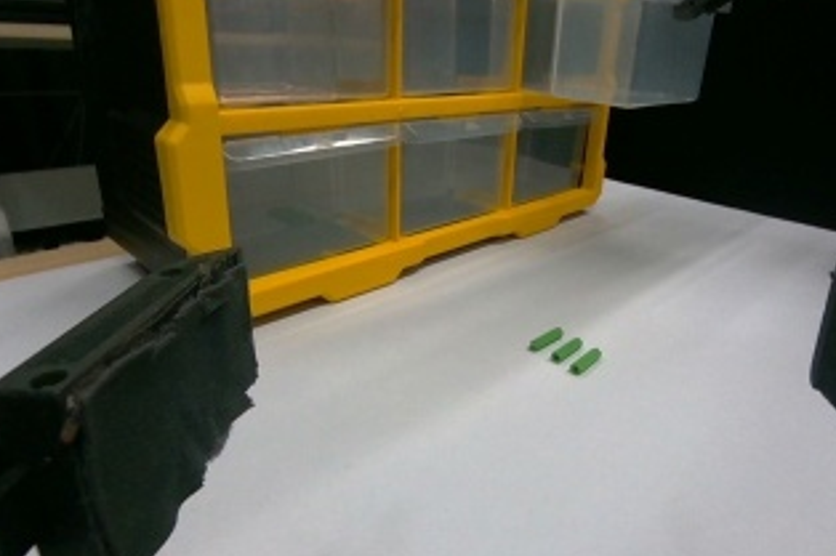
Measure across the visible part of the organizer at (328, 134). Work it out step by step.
True size ≈ 40.5 cm
Edges: (94, 125), (605, 125)
Apparent size = 605 - 94 = 511 px
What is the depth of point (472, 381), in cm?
29.2
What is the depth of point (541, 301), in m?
0.385
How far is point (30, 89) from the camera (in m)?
1.719
